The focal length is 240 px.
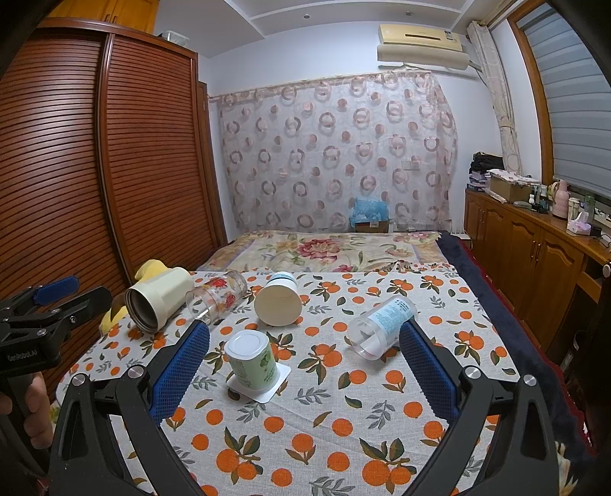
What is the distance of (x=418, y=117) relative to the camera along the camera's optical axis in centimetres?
166.1

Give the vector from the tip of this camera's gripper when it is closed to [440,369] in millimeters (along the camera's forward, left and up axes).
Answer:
(-60, -49, -5)

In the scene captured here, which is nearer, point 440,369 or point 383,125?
point 440,369

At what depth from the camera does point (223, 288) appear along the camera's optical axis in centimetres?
37.4

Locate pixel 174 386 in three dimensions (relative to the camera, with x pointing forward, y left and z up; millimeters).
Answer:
(70, 50, -50)

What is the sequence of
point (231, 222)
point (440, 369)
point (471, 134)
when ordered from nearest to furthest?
point (440, 369) → point (471, 134) → point (231, 222)

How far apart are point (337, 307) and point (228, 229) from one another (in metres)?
2.330

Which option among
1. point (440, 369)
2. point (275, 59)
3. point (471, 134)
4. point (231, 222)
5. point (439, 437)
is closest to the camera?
point (440, 369)

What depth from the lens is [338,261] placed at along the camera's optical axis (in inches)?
46.51

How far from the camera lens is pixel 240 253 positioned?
1.304m

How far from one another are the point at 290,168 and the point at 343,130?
61.8cm

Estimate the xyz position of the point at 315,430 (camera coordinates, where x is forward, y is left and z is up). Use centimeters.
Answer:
(18.4, -1.0, -16.9)

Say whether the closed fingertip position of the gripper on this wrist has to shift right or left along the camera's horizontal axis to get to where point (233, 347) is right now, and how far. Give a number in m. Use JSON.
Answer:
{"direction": "left", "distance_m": 0.076}

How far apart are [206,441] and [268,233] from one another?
4.963 feet

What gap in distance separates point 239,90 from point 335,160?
4.113 ft

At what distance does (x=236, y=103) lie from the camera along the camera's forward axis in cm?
196.1

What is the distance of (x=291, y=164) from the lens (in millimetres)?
2123

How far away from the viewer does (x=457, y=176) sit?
178.5 cm

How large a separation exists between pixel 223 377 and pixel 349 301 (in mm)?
232

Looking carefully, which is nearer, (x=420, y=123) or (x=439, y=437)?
(x=439, y=437)

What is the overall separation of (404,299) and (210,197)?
145.7 cm

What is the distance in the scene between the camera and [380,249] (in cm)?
125.9

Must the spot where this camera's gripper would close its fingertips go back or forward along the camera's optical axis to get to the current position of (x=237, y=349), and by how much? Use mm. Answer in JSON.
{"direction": "forward", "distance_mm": 96}

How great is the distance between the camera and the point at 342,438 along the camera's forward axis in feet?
0.565

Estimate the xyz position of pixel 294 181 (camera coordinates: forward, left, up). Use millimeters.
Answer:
(2184, 98, 723)

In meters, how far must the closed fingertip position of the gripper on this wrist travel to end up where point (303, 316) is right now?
0.242
